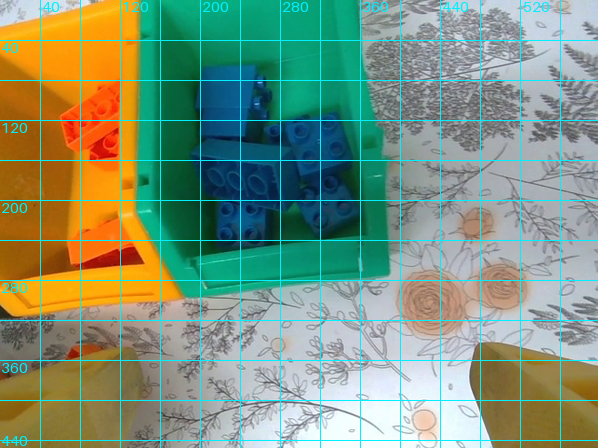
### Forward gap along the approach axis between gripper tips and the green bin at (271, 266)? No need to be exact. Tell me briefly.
Looks like 102 mm.

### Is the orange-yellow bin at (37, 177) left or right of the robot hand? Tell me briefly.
Confirmed: left.

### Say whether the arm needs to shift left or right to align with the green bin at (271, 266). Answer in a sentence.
That's left.

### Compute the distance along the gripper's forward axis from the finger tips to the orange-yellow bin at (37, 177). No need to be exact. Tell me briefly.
About 176 mm along the axis.

